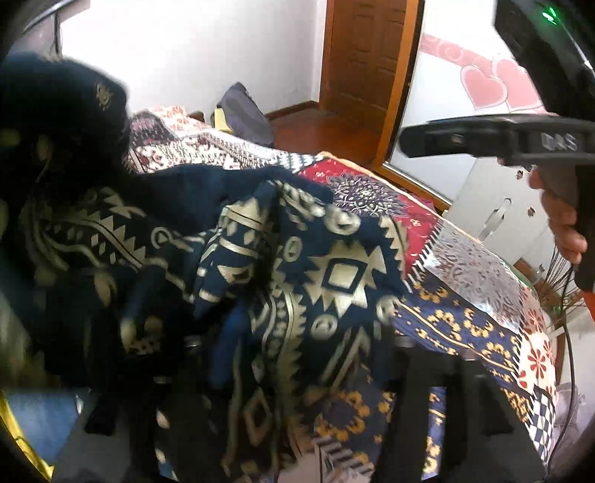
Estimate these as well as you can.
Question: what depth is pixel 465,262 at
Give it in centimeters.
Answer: 22

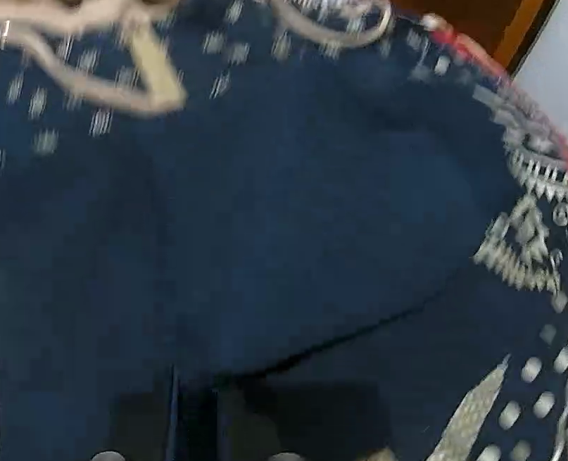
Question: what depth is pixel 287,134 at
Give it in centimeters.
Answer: 19

